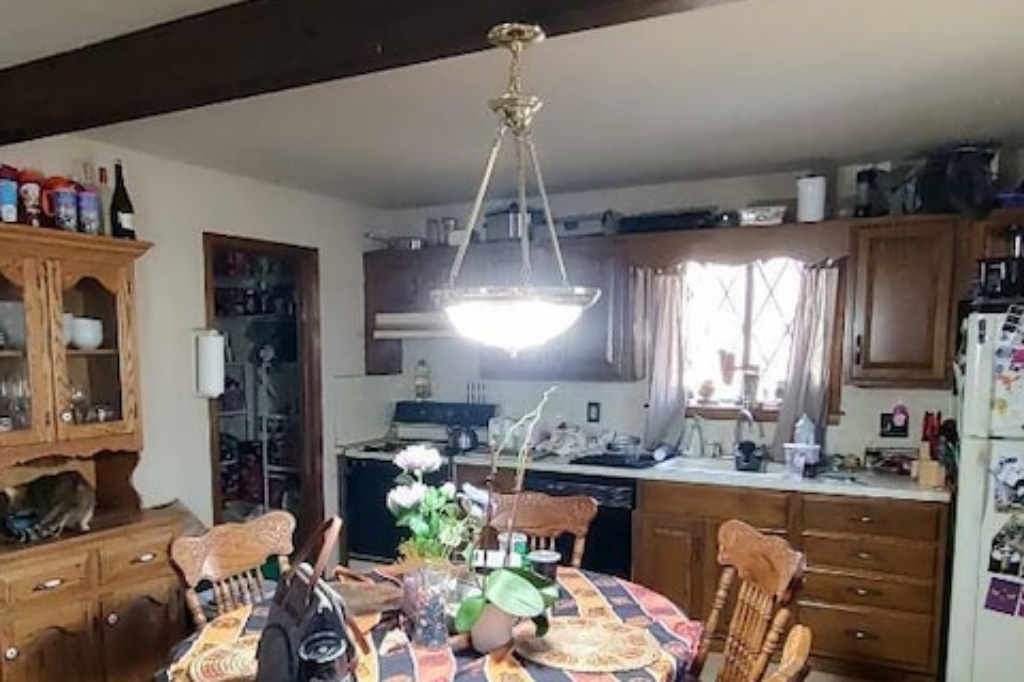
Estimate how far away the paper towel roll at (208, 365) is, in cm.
388.9
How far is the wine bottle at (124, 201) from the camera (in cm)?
332.4
